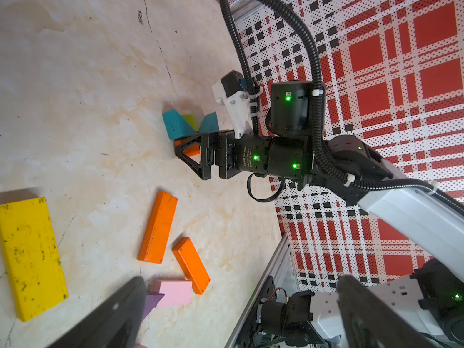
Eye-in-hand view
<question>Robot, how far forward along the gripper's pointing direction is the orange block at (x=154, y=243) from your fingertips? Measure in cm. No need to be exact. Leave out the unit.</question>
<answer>13</answer>
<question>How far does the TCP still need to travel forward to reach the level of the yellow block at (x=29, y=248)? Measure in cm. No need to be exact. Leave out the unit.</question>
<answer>6</answer>
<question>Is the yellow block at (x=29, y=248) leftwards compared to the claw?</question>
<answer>yes</answer>
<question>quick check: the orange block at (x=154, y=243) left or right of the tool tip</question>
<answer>left</answer>
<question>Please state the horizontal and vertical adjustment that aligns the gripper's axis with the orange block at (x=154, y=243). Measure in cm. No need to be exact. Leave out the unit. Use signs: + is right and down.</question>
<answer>[-11, 11]</answer>
